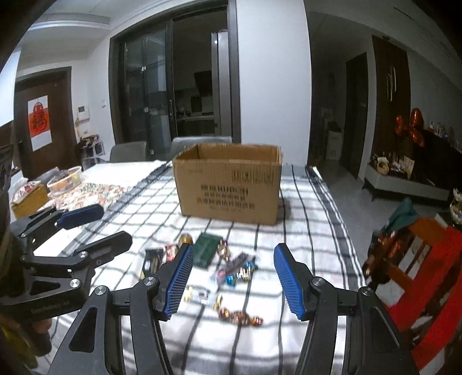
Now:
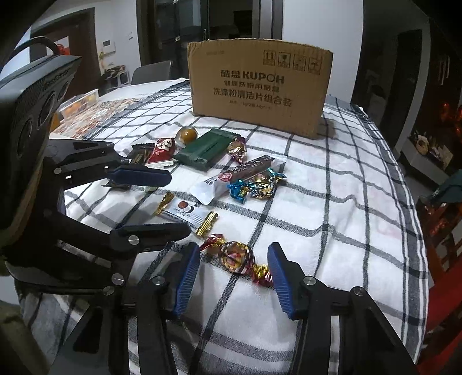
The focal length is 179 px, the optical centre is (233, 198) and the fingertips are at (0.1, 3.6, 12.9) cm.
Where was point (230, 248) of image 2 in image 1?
[233, 313]
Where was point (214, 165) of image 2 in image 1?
[211, 262]
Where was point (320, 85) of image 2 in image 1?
[274, 191]
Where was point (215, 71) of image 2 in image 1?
[196, 185]
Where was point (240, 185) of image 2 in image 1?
[231, 277]
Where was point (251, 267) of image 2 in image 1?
[247, 320]
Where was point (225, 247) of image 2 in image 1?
[230, 314]
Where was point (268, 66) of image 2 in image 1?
[235, 182]
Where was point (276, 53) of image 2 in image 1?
[240, 172]
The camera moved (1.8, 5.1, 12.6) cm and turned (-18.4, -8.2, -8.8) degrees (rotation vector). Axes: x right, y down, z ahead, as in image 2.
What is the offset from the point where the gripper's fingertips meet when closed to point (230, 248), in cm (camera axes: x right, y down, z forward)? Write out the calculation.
Same point in image 1: (233, 313)
Lens distortion: too large to triangulate
Depth ≈ 12.5 cm
Right of the camera = (x − centre x) × depth / focal length = (230 − 233) × 12.5 / 179 = -0.2 cm
Down from the camera = (y − centre y) × depth / focal length = (248 − 198) × 12.5 / 179 = 3.5 cm
From the fingertips = (right, down, depth) − fingertips = (-0.2, 3.5, 12.5) − (0.1, 3.6, 12.9) = (-0.3, -0.1, -0.4) cm
Between the fingers? yes
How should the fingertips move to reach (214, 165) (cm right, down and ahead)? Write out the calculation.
Same point in image 1: (211, 262)
Lens distortion: too large to triangulate
Depth ≈ 21.1 cm
Right of the camera = (x − centre x) × depth / focal length = (214 − 233) × 21.1 / 179 = -2.2 cm
Down from the camera = (y − centre y) × depth / focal length = (165 − 198) × 21.1 / 179 = -3.9 cm
From the fingertips = (right, down, depth) − fingertips = (-2.2, -3.9, 21.1) − (0.1, 3.6, 12.9) = (-2.3, -7.5, 8.2) cm
Between the fingers? no
